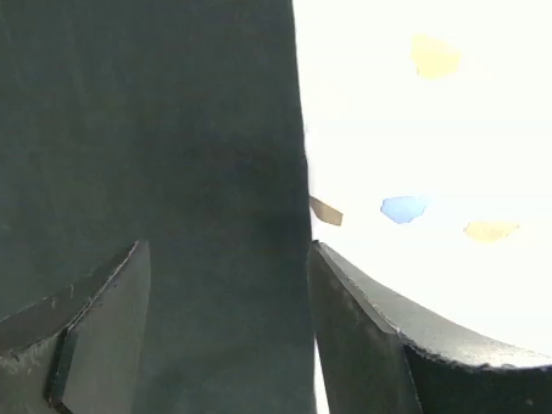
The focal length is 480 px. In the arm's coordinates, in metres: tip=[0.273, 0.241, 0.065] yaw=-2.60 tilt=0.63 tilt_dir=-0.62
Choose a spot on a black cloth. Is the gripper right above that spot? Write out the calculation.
Black cloth: pixel (66, 73)
Spot straight below the gripper: (263, 202)
Offset right in the picture ≈ -0.086 m
Offset up in the picture ≈ 0.051 m
Picture right, in the arm's axes = (cos(yaw), sin(yaw)) = (cos(-2.60), sin(-2.60)) = (-0.857, -0.516)
Picture up, in the arm's axes = (-sin(yaw), cos(yaw)) = (0.516, -0.857)
Move = offset right * picture right + offset up * picture up = -0.086 * (-0.857, -0.516) + 0.051 * (0.516, -0.857) = (0.100, 0.001) m
New position = tip + move = (0.273, 0.241) + (0.100, 0.001) = (0.373, 0.242) m
Length of the move = sqrt(0.100^2 + 0.001^2) = 0.100 m
Lined up (within 0.02 m)? 0.100 >= 0.02, so no
